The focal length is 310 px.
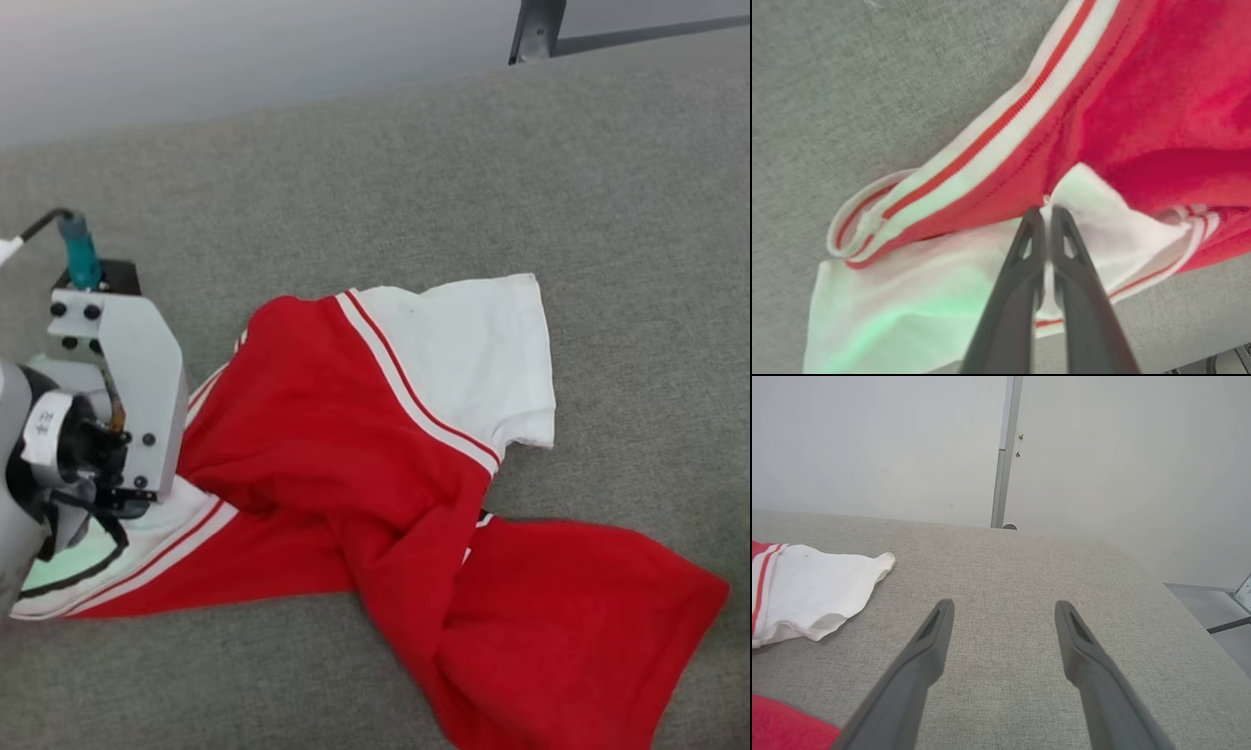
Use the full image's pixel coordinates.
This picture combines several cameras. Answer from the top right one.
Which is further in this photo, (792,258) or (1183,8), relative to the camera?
(792,258)

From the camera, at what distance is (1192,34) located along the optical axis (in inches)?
3.27

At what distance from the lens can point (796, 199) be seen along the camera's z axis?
123 mm

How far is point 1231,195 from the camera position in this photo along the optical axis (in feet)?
0.340

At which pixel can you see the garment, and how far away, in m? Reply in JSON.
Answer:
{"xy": [1220, 71], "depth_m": 0.087}

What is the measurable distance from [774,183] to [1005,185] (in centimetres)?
8.1

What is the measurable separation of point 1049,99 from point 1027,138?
1.5 cm

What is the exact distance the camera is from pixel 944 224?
0.399 feet

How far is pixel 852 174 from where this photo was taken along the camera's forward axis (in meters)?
0.116

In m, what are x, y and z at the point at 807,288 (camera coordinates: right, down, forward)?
(-0.081, 0.043, 0.147)

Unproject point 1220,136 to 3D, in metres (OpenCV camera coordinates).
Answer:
(0.077, -0.017, 0.098)

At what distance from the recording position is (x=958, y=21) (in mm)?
88

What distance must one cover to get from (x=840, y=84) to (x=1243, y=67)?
0.128 m

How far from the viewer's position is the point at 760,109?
0.107m

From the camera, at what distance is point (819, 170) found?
4.56 inches

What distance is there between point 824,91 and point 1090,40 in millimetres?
82

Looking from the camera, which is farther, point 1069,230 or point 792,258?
point 792,258

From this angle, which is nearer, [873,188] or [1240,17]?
[1240,17]
